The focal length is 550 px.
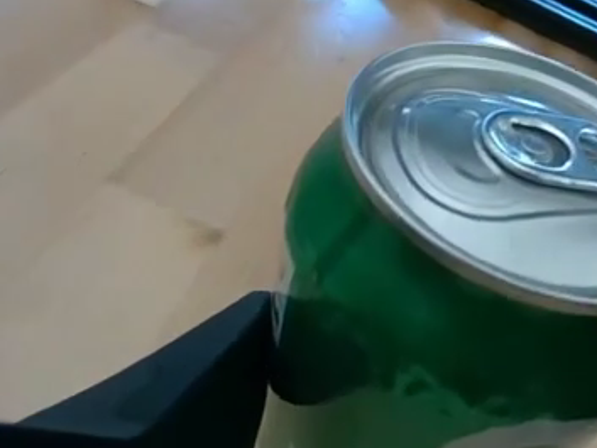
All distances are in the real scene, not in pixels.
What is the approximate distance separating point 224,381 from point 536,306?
46 mm

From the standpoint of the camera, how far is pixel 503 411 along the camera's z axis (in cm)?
6.8

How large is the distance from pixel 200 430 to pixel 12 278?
131mm

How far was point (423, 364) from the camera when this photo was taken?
69 millimetres

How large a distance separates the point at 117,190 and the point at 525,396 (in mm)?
180

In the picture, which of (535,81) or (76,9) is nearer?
(535,81)

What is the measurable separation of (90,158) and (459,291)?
188 mm

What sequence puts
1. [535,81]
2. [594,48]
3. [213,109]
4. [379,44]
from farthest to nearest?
1. [594,48]
2. [379,44]
3. [213,109]
4. [535,81]

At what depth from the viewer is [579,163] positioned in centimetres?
7.5

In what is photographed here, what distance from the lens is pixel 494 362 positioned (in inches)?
2.58

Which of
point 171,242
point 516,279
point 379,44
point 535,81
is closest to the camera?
point 516,279

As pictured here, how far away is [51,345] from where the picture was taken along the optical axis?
171mm

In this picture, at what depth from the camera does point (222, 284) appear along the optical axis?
0.649ft

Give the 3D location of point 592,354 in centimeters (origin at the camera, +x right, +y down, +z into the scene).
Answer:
(3.7, 1.7, 6.5)

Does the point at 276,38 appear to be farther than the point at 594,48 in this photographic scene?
No

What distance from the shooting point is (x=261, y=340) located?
97 mm

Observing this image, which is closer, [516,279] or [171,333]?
[516,279]

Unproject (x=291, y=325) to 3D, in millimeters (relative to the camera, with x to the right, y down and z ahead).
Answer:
(-1, 16, 86)

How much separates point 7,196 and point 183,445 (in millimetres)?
160

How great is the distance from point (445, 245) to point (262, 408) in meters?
0.052

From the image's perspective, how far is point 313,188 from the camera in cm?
7.9

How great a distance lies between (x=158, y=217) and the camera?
211 millimetres

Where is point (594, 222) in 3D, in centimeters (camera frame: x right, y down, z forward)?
(4.0, 0.0, 7.0)
